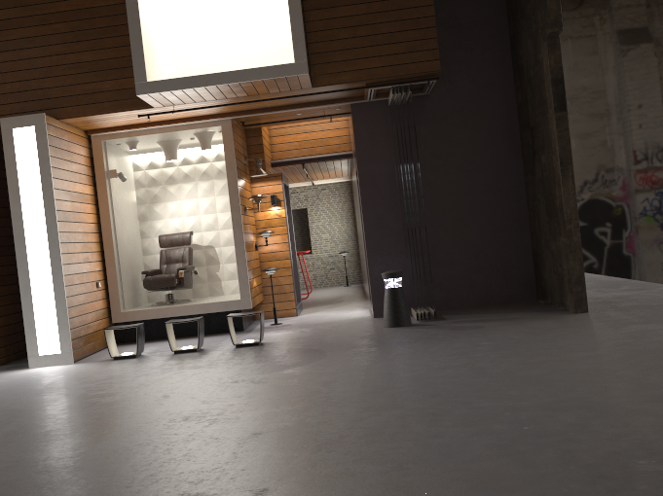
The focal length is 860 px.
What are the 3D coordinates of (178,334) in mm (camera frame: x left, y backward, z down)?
(2198, -12274, 1240)

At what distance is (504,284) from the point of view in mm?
12130

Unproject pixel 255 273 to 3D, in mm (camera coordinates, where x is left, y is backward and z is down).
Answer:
(1151, -13005, 391)

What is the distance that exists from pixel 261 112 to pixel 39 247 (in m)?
3.54

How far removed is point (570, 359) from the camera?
700 cm

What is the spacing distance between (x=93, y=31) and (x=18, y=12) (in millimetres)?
1008

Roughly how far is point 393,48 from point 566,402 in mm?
6337

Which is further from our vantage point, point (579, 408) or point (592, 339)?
point (592, 339)

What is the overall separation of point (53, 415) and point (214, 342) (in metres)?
4.36

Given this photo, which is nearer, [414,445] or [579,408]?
[414,445]

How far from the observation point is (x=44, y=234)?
33.9 ft

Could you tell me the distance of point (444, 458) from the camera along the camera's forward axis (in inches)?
172

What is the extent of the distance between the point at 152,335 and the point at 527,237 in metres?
5.46

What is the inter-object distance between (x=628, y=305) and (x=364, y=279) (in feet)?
24.9

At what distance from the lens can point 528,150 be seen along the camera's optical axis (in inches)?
460

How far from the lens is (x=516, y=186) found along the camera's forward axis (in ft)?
39.7

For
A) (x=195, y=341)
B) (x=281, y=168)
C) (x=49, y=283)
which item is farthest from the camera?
(x=281, y=168)

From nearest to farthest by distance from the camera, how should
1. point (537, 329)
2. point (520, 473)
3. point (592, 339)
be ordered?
point (520, 473) < point (592, 339) < point (537, 329)

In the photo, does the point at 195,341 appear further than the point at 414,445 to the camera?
Yes

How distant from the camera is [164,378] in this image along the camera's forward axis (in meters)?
8.25

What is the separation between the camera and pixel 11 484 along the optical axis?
468cm

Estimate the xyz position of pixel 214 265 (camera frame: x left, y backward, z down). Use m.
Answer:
(1.88, -13.74, 0.27)

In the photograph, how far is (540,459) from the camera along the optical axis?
13.8ft
